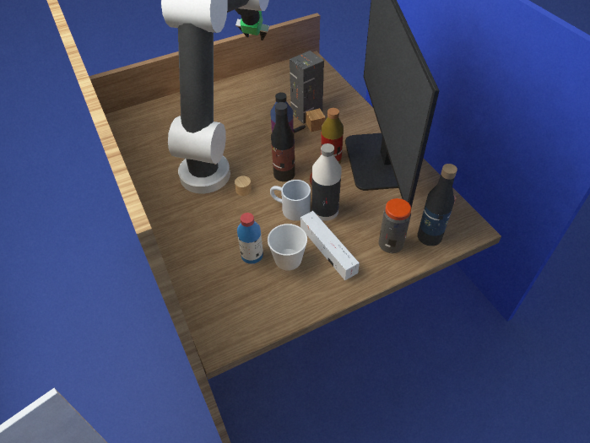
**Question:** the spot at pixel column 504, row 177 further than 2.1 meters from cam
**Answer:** no

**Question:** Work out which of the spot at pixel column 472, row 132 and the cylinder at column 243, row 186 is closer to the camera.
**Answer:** the cylinder at column 243, row 186

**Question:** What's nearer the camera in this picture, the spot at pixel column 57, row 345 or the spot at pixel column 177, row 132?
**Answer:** the spot at pixel column 177, row 132

